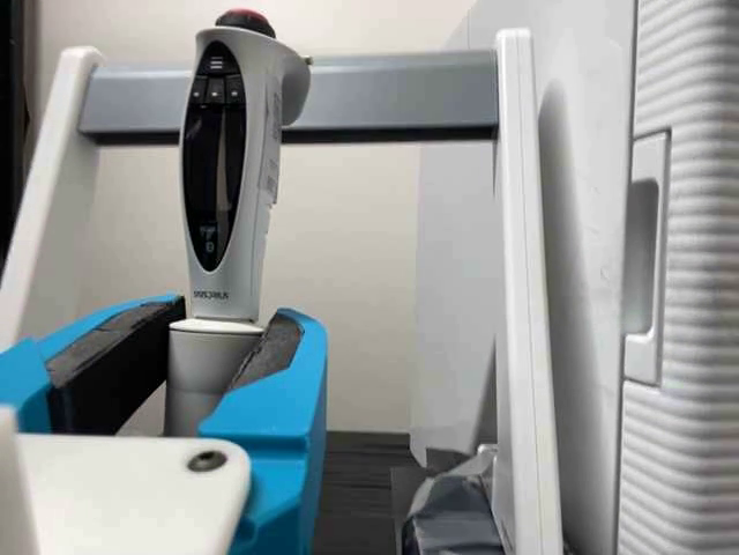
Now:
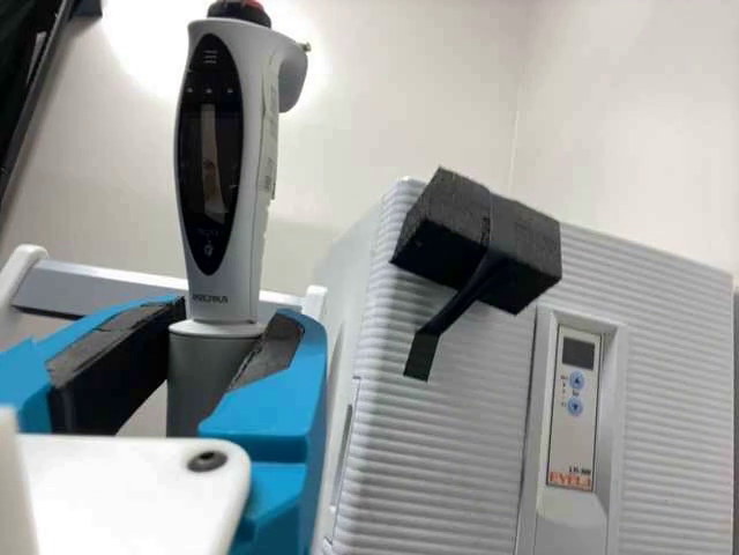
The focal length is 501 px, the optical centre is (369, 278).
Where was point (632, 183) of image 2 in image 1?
out of view
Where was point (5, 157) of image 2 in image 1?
[13, 33]
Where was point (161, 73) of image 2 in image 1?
out of view
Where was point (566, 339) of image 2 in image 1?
out of view
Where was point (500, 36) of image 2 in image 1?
out of view
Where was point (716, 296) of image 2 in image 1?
out of view
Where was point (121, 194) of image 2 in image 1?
[151, 53]
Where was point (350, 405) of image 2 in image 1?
[642, 181]
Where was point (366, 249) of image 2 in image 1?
out of view
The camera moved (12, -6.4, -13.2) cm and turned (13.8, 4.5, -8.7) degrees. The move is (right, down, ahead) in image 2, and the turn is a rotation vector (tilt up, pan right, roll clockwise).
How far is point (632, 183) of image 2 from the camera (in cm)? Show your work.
Same point in image 1: out of view, so can't triangulate
Estimated depth ~ 70.1 cm
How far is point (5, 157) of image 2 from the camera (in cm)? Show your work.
Same point in image 1: (13, 33)
Lens distortion: small
Without the rotation = (13, 33) rotated by (-13.8, -4.5, 8.7) degrees = (20, 110)
Parallax in y = 110 - 157 = -47 px
Pixels from centre = 110 - 278 = -168 px
Depth = (focal length * move down - pixels from centre * move ahead) / parallax = (501 * (-6.4) - (-168) * (-13.2)) / (-47) = (-3206.4 - 2217.6) / (-47) = -5424 / (-47) = 115.4 cm
